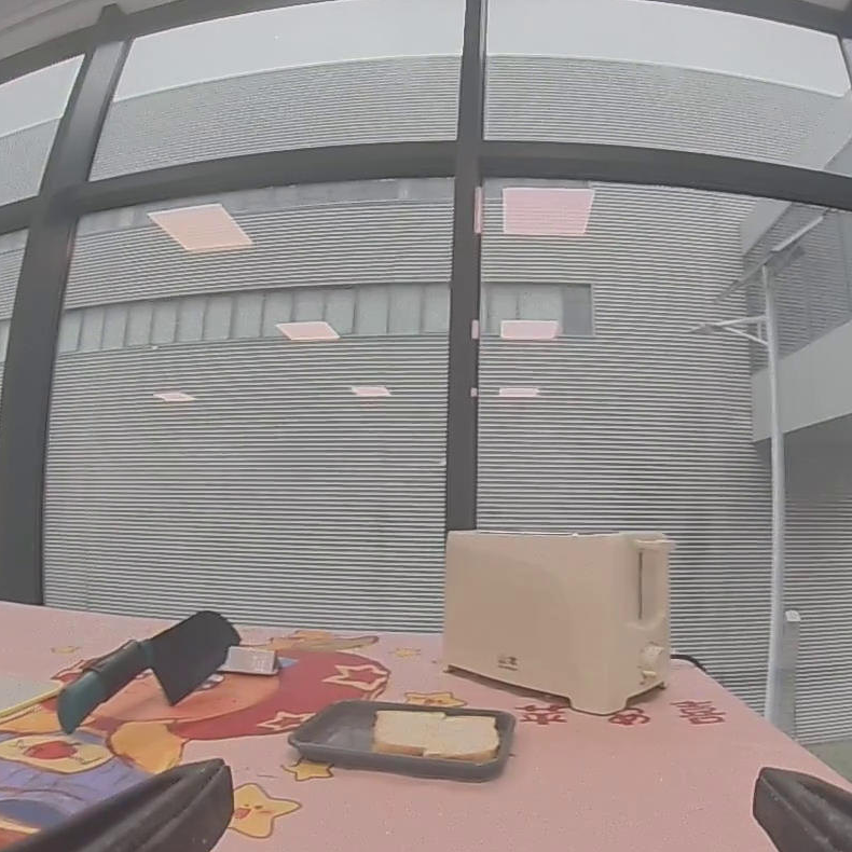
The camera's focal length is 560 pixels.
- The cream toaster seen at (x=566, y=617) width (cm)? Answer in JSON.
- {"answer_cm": 15.1}
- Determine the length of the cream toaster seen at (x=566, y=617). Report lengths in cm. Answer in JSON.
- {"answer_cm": 23.9}
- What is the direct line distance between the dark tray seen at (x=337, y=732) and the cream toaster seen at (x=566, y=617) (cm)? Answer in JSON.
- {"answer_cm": 22.5}
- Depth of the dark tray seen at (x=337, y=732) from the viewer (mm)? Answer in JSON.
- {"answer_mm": 419}
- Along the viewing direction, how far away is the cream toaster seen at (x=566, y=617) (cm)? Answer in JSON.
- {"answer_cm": 50.9}
